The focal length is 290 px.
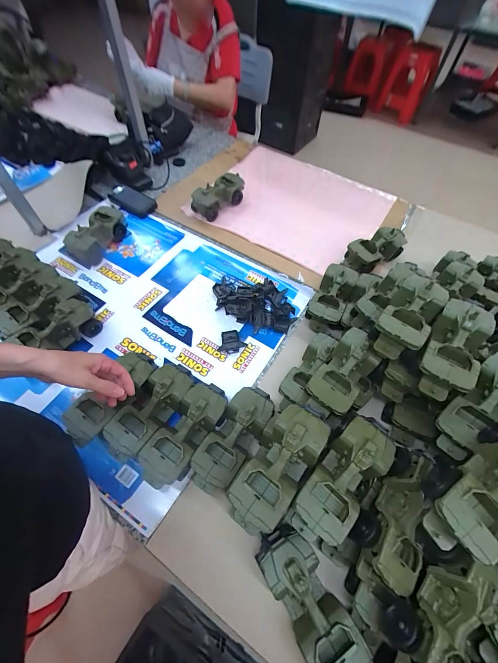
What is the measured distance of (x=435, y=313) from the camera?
1.736ft

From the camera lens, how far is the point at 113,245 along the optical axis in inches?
31.87

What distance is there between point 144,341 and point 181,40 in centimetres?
120.7

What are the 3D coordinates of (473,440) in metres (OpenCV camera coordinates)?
(0.332, 0.161, 0.429)

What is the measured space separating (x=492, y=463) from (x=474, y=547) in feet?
0.364

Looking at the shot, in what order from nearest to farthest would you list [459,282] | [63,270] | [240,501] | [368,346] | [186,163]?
[240,501] < [368,346] < [459,282] < [63,270] < [186,163]

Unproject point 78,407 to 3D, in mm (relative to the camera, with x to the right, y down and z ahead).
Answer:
(-306, 137, 519)

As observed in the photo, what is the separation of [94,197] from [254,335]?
0.715m

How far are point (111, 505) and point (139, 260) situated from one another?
586 millimetres

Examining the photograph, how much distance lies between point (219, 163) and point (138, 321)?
688mm

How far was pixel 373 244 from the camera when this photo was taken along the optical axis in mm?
753

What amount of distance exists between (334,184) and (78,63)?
1222 millimetres

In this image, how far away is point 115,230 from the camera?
0.800m

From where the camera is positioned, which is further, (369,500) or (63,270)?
(63,270)

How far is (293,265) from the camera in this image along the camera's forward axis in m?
0.797

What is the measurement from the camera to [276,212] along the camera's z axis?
903 millimetres

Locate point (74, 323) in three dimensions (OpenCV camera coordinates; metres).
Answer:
(-0.371, -0.017, 0.614)

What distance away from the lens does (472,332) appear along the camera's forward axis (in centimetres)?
48.7

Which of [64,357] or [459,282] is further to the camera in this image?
[459,282]

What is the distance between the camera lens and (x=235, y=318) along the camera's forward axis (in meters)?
0.716

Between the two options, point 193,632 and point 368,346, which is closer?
point 368,346

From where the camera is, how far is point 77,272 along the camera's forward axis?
756mm

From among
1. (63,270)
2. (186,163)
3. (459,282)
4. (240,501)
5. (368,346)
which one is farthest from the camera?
(186,163)
